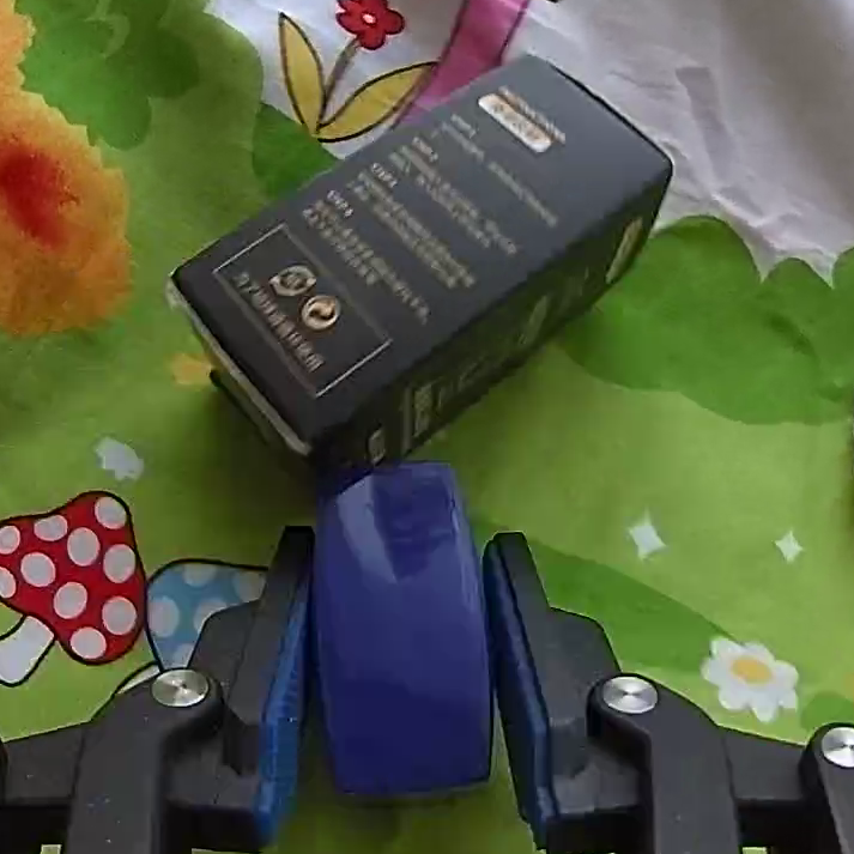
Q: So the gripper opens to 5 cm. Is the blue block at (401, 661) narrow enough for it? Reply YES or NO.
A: YES.
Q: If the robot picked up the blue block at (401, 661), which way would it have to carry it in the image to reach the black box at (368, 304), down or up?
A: up
